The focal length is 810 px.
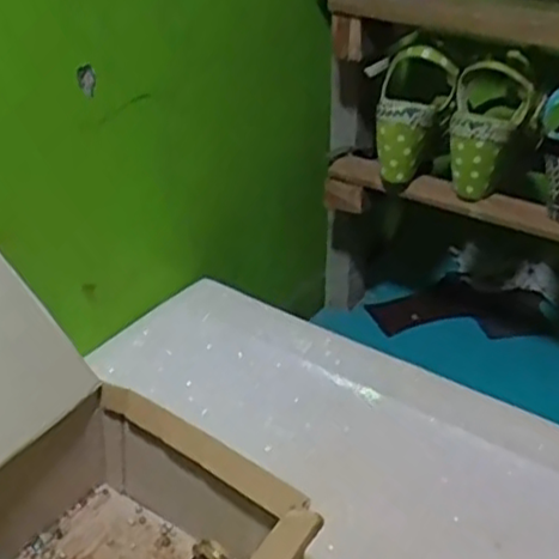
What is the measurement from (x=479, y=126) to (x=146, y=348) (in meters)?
0.38

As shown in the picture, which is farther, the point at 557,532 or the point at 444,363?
the point at 444,363

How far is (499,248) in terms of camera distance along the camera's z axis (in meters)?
1.15

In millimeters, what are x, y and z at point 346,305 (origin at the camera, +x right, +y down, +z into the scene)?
(90, 35, 1090)

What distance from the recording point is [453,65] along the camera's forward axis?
2.647 feet

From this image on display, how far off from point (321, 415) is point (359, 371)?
54 millimetres

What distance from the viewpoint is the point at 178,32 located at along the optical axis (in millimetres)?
814

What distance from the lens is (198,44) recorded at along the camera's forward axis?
0.85 metres

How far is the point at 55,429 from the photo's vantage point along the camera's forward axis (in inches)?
23.32

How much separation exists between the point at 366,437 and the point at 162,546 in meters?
0.21

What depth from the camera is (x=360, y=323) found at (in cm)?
106.8

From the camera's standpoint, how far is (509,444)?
26.93 inches

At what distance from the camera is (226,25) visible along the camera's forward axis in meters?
0.86

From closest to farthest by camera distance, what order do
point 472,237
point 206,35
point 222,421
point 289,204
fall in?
point 222,421 → point 206,35 → point 289,204 → point 472,237

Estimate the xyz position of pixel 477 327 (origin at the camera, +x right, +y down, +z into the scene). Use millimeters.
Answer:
(251, 61, 1039)

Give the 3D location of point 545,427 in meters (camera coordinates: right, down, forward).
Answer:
(0.224, 0.125, 0.694)

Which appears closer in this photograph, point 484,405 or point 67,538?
point 67,538

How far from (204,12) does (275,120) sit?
178mm

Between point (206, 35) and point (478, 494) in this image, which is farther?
point (206, 35)

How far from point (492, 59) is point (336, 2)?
0.17 meters

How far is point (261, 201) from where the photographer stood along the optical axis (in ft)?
3.28

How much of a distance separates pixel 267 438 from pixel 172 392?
0.10 m

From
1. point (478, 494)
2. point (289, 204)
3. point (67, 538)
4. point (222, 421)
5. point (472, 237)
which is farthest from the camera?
point (472, 237)
